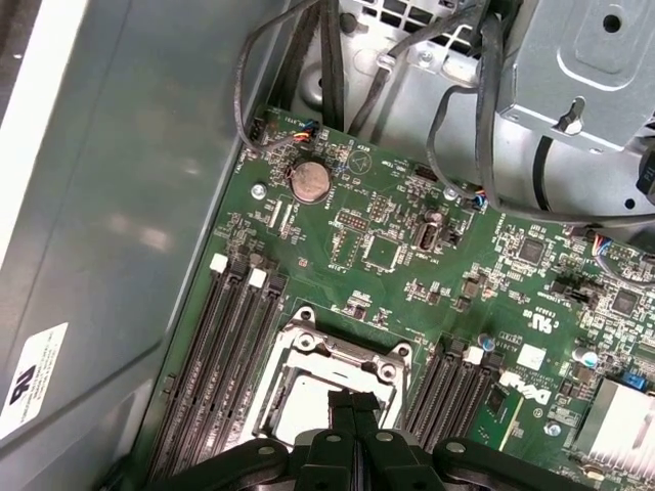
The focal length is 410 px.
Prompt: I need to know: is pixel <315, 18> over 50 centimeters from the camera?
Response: No.

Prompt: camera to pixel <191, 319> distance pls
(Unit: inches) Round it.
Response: 9 inches.

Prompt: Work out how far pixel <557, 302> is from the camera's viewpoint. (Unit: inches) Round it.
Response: 9 inches.

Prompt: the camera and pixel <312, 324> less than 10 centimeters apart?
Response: No.

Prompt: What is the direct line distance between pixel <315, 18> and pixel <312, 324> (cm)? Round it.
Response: 17 centimeters.

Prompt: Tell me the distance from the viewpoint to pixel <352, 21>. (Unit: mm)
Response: 220 millimeters.

